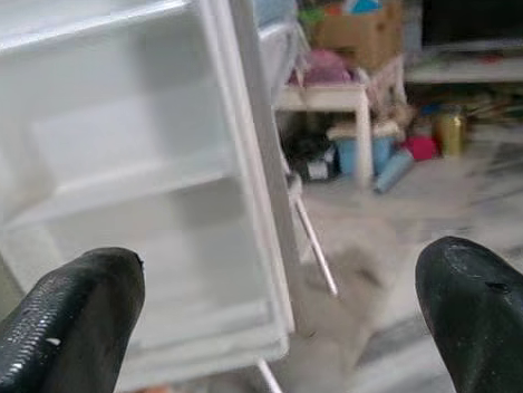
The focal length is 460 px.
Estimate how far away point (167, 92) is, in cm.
59.5
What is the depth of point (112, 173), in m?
0.648
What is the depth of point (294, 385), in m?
1.065
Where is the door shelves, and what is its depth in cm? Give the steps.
Pixel: (136, 181)
Endpoints: (23, 210), (232, 161)
Span in the image = √((232 − 23)² + (210 − 161)²) = 215 px
Physical span ≈ 29.5 cm
Depth = focal length × physical span / span in the image = 460 × 29.5 / 215 = 63.1 cm
